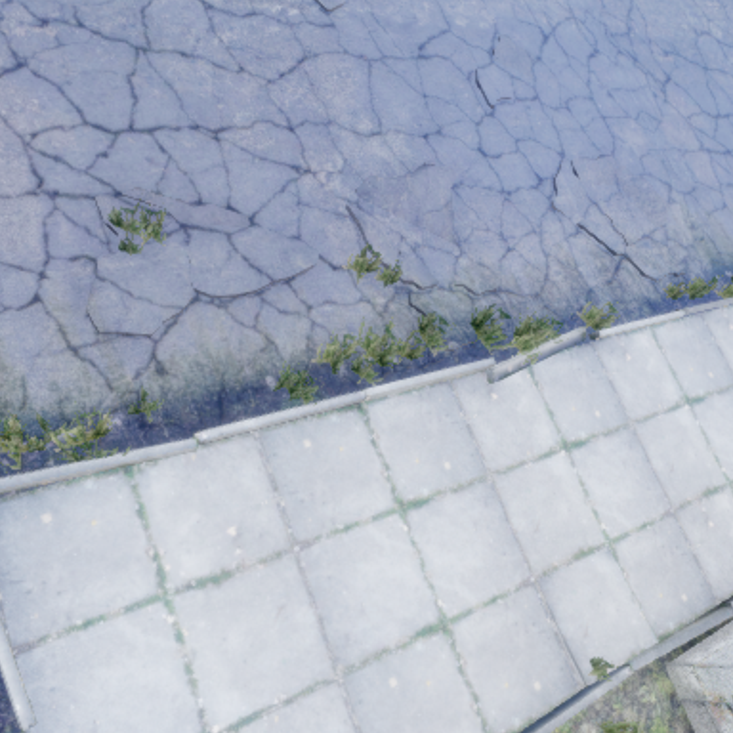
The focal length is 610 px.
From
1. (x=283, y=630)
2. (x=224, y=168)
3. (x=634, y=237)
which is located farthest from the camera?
(x=634, y=237)

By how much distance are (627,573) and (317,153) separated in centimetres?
522

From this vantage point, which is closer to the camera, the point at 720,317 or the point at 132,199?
the point at 132,199

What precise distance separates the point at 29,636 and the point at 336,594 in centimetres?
213

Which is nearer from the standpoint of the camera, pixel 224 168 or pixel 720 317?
pixel 224 168

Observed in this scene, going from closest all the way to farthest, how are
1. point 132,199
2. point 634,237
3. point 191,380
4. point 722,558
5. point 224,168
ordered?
point 191,380, point 132,199, point 224,168, point 722,558, point 634,237

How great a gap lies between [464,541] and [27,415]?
3645 millimetres

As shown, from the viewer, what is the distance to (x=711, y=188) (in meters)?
9.04

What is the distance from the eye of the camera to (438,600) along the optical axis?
500 cm

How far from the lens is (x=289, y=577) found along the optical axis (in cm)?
463

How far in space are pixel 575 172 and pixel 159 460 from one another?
623 centimetres

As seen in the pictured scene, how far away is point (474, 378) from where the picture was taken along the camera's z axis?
6.06 meters

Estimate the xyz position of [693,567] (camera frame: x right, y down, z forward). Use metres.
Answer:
(3.36, 2.08, 6.15)

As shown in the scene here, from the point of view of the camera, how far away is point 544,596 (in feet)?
17.6

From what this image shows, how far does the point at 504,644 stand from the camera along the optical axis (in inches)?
199

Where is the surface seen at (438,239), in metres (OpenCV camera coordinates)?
(0.76, -1.33, 6.62)

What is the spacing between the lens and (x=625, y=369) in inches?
272

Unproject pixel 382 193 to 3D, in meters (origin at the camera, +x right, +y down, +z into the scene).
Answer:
(0.17, -1.78, 6.51)

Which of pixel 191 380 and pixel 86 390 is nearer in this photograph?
pixel 86 390

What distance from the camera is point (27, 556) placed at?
406cm

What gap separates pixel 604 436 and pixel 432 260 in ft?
8.48

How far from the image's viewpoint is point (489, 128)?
302 inches

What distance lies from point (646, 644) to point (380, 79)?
6.58 m
